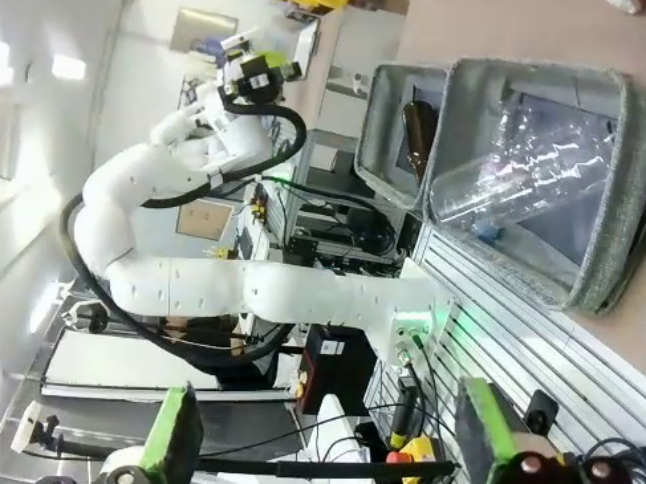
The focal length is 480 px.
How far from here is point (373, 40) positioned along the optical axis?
2780 mm

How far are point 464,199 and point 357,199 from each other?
1729 mm

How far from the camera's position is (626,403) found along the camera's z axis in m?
0.50

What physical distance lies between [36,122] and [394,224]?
294.4cm

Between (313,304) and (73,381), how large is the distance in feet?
9.29

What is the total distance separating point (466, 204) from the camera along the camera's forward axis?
0.59 m

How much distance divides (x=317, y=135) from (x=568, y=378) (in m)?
1.95

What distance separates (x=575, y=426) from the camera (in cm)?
57.0

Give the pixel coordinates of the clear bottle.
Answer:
(514, 166)

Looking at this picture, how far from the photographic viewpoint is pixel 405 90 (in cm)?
88.6

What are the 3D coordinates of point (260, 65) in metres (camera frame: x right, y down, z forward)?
(-0.116, -0.333, 0.860)

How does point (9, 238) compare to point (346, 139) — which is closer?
point (346, 139)

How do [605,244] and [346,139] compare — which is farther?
[346,139]

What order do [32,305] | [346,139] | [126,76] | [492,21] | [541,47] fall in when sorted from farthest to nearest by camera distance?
[126,76]
[32,305]
[346,139]
[492,21]
[541,47]

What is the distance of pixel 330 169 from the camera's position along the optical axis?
9.750 ft

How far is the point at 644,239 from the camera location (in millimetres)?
384

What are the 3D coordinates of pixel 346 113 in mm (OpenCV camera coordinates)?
(169, -906, 3303)

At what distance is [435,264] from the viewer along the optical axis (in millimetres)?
1009
